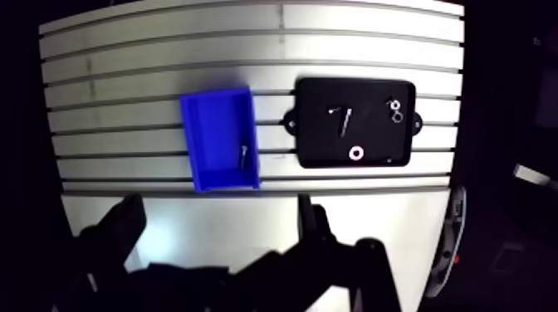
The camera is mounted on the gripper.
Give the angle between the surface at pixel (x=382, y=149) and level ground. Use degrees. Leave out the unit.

2

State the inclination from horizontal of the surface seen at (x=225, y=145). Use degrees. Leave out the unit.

1

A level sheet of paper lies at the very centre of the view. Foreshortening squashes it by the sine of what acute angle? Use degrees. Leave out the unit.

73

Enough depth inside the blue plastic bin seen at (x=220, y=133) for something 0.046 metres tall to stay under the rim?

Yes.

